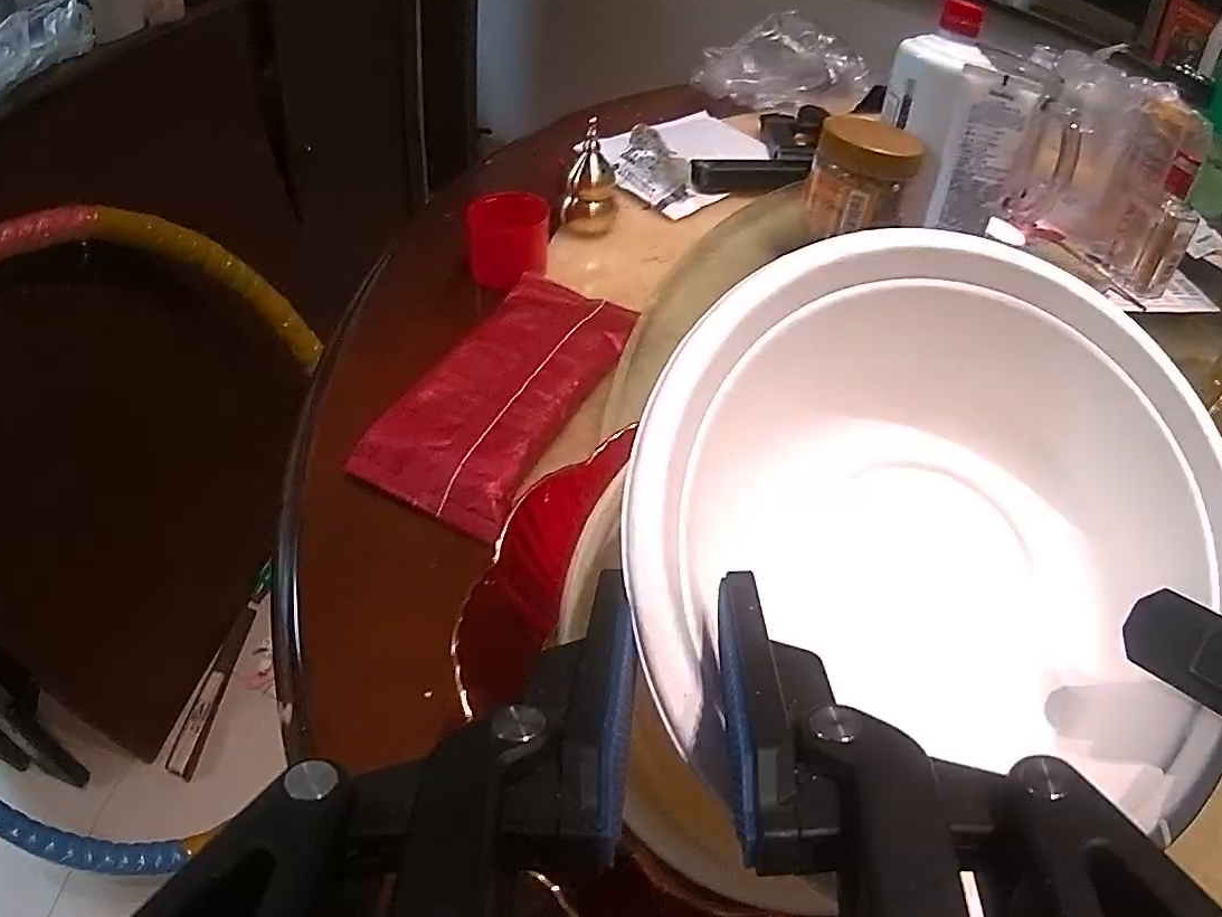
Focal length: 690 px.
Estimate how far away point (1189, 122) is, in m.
0.43
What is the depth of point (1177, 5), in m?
1.11
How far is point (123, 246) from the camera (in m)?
0.66
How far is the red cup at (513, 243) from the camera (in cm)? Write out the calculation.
True span ≈ 5.3 cm
Edge pixels: (466, 243), (549, 243)
Span in pixels = 549 - 466 = 83 px
Depth = focal length * true span / span in pixels = 690 * 5.3 / 83 = 44.1 cm
